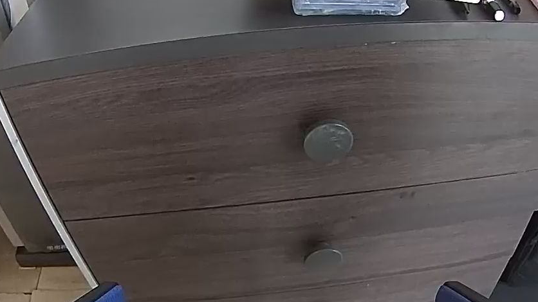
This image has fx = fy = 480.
(1) Which would need a bigger patch of clear table to be put down, the round knob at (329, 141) or the top drawer at (293, 124)? Return JSON.
Solution: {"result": "the top drawer"}
(2) Could a hand that only just wraps around the top drawer at (293, 124) manage to wrap around the round knob? Return JSON.
Solution: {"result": "yes"}
